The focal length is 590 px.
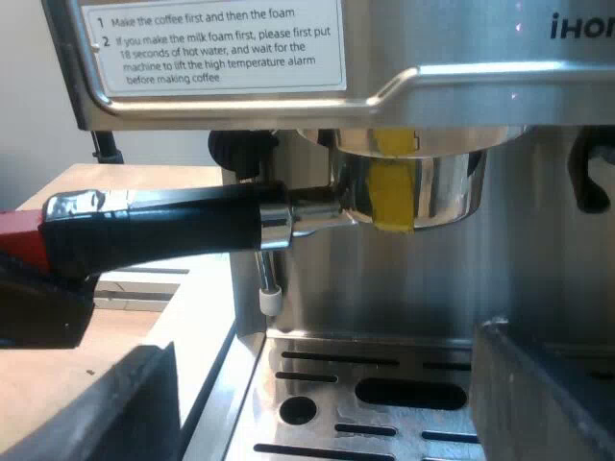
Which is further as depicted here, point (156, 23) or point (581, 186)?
point (581, 186)

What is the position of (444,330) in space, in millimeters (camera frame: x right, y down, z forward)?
(72, 50, 329)

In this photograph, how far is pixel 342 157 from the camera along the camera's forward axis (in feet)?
0.727

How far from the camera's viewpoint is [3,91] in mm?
1351

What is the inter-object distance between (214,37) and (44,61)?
4.332ft

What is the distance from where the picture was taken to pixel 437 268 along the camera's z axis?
31.0 cm

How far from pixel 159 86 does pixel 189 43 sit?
16 millimetres

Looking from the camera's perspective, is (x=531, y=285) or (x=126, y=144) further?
(x=126, y=144)

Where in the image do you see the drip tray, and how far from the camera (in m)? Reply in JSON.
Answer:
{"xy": [384, 384], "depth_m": 0.311}

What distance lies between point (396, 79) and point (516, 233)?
0.165 meters

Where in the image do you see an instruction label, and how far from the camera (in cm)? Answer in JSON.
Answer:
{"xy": [216, 43], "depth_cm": 15.6}

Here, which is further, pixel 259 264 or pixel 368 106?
pixel 259 264

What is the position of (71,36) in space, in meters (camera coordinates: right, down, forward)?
(-0.067, -0.056, 0.161)

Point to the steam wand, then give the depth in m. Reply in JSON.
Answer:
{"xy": [266, 279], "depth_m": 0.324}

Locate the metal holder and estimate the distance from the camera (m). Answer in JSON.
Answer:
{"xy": [413, 192], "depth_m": 0.209}

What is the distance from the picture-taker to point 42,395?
1.325ft

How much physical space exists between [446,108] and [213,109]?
0.211 feet

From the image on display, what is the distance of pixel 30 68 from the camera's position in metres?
1.312

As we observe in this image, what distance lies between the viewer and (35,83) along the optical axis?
1327 millimetres

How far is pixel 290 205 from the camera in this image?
0.229 meters

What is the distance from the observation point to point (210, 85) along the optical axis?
0.535ft
